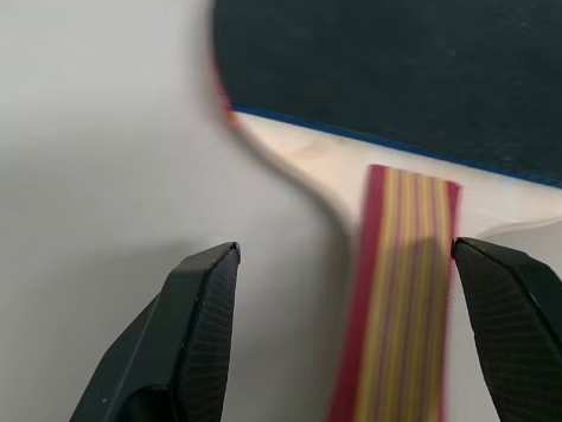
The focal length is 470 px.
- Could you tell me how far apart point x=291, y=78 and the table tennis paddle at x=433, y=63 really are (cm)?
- 4.4cm
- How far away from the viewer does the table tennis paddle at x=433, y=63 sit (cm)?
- 14.0cm
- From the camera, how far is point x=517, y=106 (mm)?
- 140mm
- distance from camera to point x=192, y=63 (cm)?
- 14.4cm
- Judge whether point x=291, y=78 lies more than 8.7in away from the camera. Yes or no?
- No
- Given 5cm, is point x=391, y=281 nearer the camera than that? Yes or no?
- No
